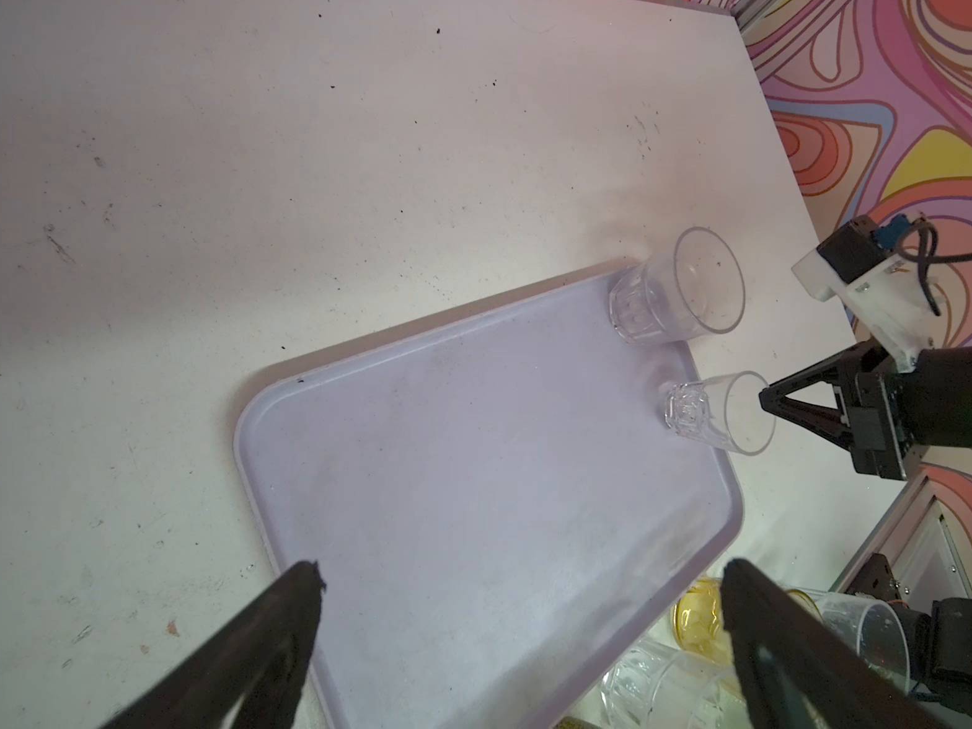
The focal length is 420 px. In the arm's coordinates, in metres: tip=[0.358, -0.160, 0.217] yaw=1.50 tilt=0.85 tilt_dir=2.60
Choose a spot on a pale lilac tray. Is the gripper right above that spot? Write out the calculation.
Pale lilac tray: at (470, 500)
Spot straight below the gripper: (370, 516)
Gap right in the image ≈ 0.068 m
Gap up in the image ≈ 0.007 m
Image right, in the arm's axes = (cos(yaw), sin(yaw)) = (cos(1.50), sin(1.50)) = (0.071, 0.997)
Image up, in the arm's axes = (-sin(yaw), cos(yaw)) = (-0.997, 0.071)
Move = gap right × image right + gap up × image up = 0.068 × (0.071, 0.997) + 0.007 × (-0.997, 0.071) = (-0.002, 0.068) m
Target = tip + move = (0.358, -0.160) + (-0.002, 0.068) = (0.356, -0.092) m
Distance to move = √((-0.002)² + 0.068²) = 0.068 m
Lined up (within 0.02 m)? 0.068 ≥ 0.02, so no
